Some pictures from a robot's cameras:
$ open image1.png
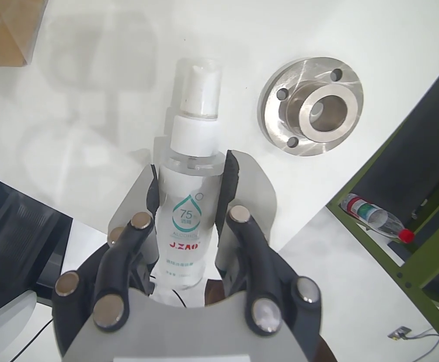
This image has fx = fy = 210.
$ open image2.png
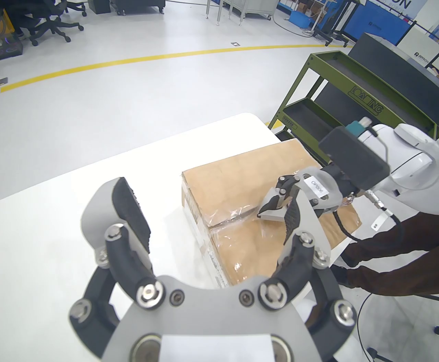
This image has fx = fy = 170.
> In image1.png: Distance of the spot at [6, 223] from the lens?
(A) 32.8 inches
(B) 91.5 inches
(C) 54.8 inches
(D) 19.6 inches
D
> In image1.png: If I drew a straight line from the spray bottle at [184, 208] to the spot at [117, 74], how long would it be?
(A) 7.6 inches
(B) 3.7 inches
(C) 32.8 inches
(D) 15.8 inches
B
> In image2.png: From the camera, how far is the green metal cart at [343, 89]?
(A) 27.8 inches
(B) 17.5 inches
A
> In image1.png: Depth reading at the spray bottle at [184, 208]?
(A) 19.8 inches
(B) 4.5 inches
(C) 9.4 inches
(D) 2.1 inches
B
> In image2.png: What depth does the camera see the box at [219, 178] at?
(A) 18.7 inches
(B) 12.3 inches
B
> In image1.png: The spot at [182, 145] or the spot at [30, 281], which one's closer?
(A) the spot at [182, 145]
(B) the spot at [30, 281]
A
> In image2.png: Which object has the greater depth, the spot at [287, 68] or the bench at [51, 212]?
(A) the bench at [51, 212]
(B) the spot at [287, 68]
B
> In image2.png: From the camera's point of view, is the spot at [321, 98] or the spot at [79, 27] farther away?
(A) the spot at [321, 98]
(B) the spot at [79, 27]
B
